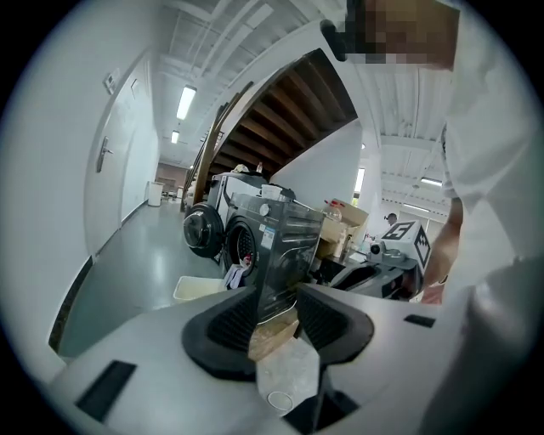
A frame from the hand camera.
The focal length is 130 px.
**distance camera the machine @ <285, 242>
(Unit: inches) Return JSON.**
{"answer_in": 27.6}

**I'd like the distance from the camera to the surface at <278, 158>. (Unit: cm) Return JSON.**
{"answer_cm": 237.0}

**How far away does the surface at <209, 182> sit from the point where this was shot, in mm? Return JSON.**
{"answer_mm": 2572}

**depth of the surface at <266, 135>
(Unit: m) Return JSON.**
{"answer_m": 1.782}

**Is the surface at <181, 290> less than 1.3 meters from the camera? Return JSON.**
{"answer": true}

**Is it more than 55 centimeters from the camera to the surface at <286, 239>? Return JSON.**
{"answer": true}

